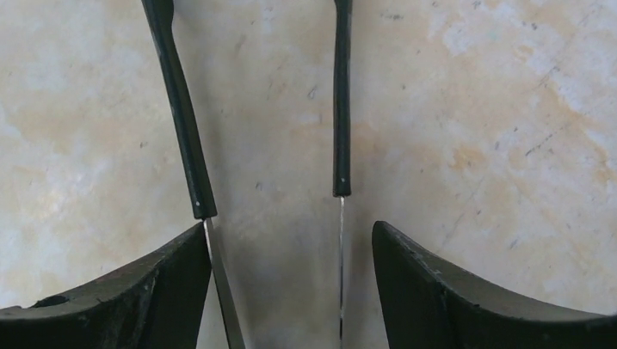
Input: Less than 100 millimetres between the lens and the table seen at (x=498, y=100)? Yes or no?
Output: no
Input: What distance separates the spot at pixel (x=219, y=254) from the camera in millimeters? A rough figure will do. Spell it out.
Output: one hundred fifty-one millimetres
Input: How far is the spot at pixel (x=529, y=314) from me, looking through this camera in millimeters? A rough figure will do. Spell it out.
Output: sixty-four millimetres
Input: Looking at this photo, what's the depth of the spot at pixel (x=367, y=162) in millimeters? A rough figure will do. Spell it out.
Output: one hundred fifty-nine millimetres
Input: i need the depth for the spot at pixel (x=461, y=108)
I need it in millimeters. A rough figure will do. Spell it out.
Output: one hundred sixty-five millimetres
Input: Estimate, in the real 3D scene, the distance from the spot at pixel (x=461, y=108) to the table seen at (x=498, y=100). I need it in millimeters. A rough figure will do. Spell it out.
Output: eighteen millimetres
Input: the camera and the spot at pixel (x=95, y=255) less than 70 millimetres apart? Yes or no?
Output: no
